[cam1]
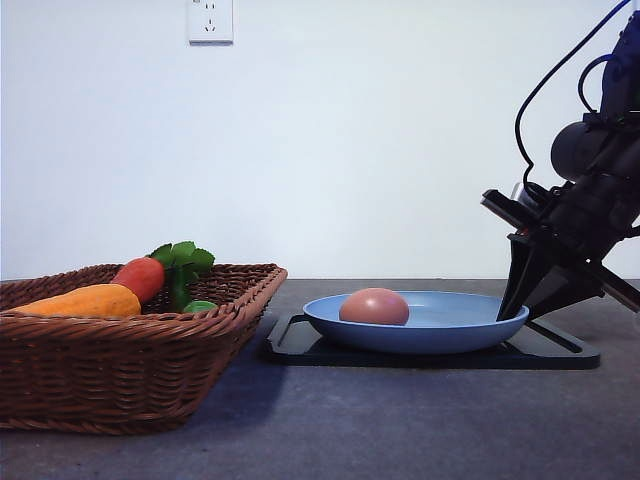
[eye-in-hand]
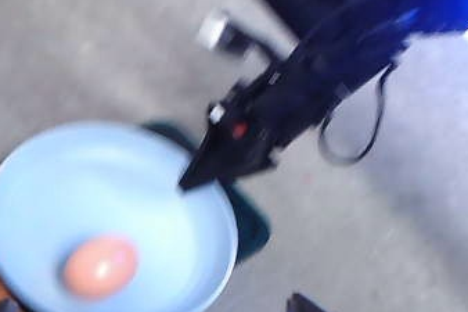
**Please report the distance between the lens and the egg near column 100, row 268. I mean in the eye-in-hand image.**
Roughly 46.8 cm

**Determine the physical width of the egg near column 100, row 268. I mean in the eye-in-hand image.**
Roughly 5.7 cm

